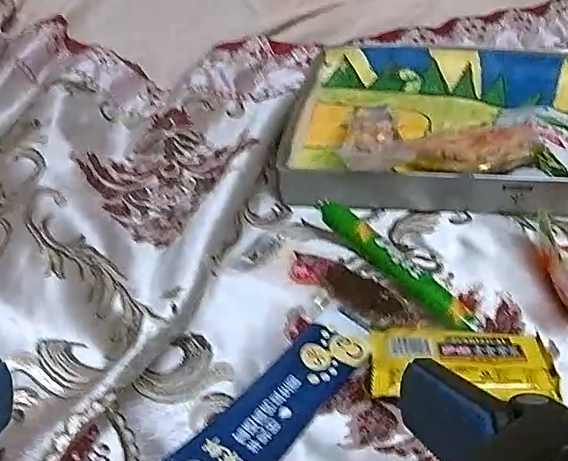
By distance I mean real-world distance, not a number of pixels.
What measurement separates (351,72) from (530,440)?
1.936ft

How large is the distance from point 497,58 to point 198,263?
43.6 cm

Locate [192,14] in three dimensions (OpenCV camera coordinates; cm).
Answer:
(-10.1, -24.9, 66.3)

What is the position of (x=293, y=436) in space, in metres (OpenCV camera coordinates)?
(0.006, 0.103, 0.292)

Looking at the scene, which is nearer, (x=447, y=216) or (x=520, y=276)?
(x=520, y=276)

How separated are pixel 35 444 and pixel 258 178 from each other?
29.9cm

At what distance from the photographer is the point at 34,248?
0.357m

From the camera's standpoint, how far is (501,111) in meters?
0.567

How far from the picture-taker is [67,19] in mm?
609

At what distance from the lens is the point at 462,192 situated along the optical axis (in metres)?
0.440

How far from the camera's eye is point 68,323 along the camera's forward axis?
12.55 inches

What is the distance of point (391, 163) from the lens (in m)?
0.434

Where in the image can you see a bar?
(465,365)

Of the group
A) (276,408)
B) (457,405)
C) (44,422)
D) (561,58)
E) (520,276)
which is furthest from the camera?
(561,58)

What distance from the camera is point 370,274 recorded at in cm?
38.7

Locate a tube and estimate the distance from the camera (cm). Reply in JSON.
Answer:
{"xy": [260, 435], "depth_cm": 28.8}

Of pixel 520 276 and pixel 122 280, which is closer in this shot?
pixel 122 280

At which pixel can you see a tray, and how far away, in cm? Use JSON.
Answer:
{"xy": [490, 194], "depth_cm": 43.6}

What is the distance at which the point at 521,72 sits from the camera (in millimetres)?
604

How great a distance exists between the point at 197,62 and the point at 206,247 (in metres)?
0.327

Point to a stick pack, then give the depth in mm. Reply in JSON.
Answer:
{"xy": [400, 267], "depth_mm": 381}
